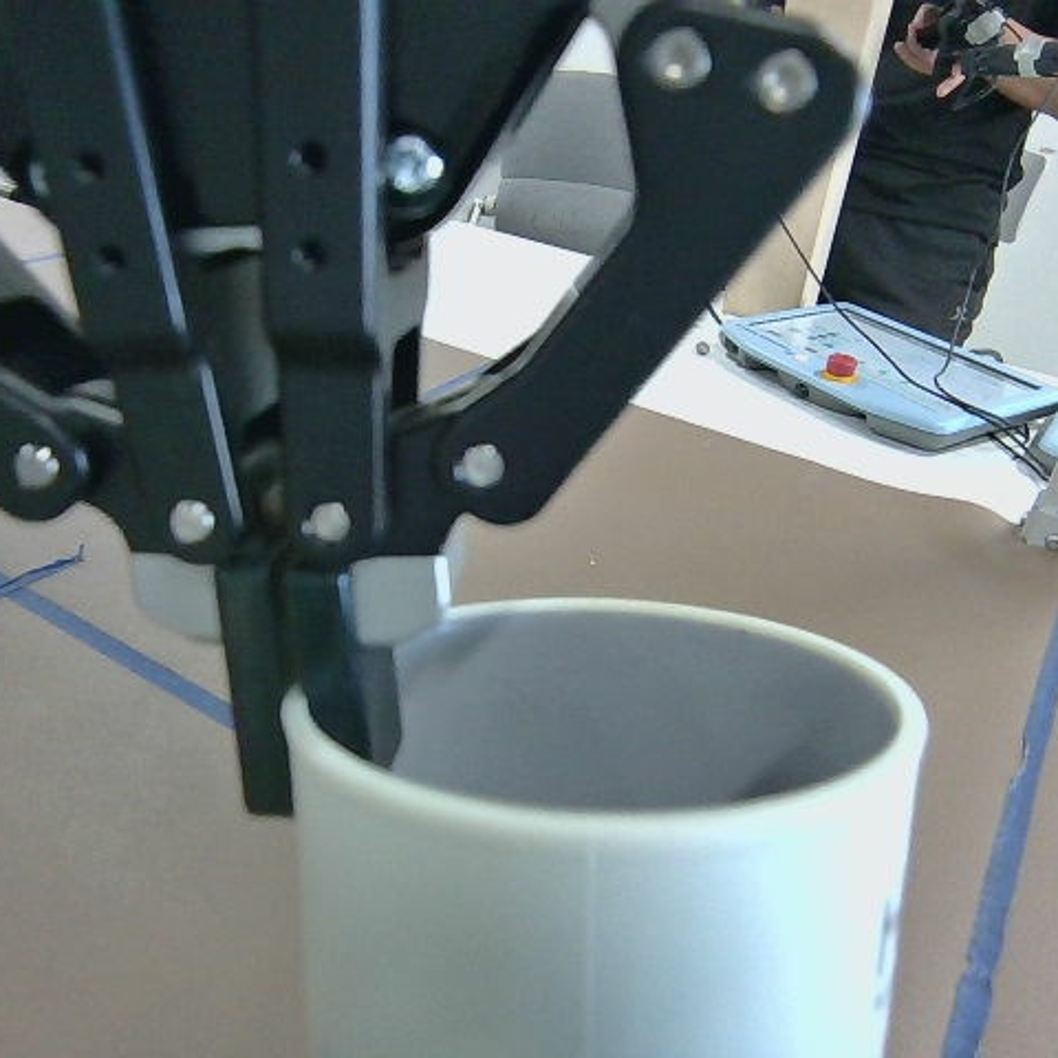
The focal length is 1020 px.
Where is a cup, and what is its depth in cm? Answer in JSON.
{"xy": [627, 847], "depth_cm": 10.2}
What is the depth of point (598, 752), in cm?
16.3
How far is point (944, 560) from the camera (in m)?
0.558
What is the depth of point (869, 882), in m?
0.113
